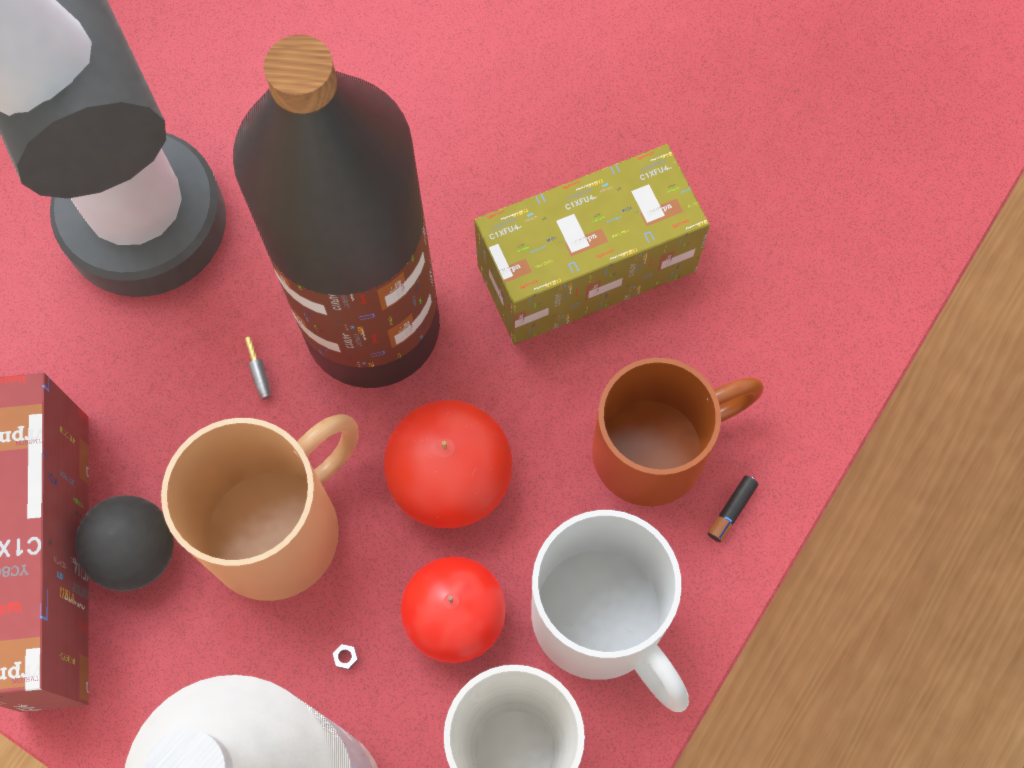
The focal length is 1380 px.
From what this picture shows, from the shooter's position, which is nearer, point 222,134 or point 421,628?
point 421,628

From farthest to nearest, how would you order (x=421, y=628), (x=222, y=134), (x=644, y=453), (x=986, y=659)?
(x=986, y=659)
(x=222, y=134)
(x=644, y=453)
(x=421, y=628)

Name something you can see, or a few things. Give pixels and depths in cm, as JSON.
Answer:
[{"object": "battery", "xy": [733, 508], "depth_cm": 84.4}, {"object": "plug", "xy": [258, 372], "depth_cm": 87.6}]

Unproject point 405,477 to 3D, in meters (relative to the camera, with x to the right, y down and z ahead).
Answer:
(-0.062, 0.054, 0.800)

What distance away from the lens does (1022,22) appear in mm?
965

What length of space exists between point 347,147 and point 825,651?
1072 millimetres

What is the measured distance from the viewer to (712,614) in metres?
0.834

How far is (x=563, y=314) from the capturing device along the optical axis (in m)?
0.876

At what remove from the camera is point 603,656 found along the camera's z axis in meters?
0.729

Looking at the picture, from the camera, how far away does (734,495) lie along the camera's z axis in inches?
33.40

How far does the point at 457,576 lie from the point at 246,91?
0.382 meters

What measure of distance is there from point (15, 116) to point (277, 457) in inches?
9.54

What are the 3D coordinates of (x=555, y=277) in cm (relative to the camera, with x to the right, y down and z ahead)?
(2.6, -6.4, 82.7)

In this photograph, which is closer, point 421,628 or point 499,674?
point 499,674

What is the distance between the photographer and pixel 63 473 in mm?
814

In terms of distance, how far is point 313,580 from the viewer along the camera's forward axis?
0.835 m

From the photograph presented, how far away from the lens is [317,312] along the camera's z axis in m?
0.767

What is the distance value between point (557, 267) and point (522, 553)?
176mm
